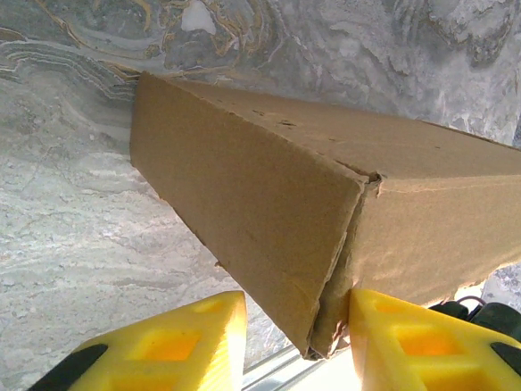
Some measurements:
(1) Which direction along the image's vertical axis must the gripper shift to point at the cardboard @ (316,201)?
Solution: up
(2) Lateral shift needed to align the end effector with the cardboard @ (316,201)?
Solution: right: 0.5 centimetres
(3) What is the depth gap between the gripper fingertips and the cardboard @ (316,201), along the approach direction only?
Solution: 0.7 centimetres
